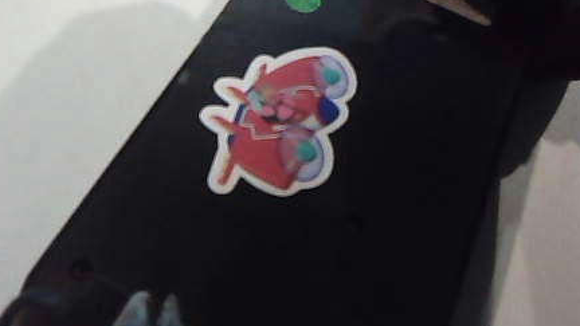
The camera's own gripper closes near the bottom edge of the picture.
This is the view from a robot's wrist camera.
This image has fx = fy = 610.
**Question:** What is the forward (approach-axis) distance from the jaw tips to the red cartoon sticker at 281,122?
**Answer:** 5.9 centimetres.

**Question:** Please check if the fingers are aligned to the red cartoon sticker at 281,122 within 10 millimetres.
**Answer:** No.

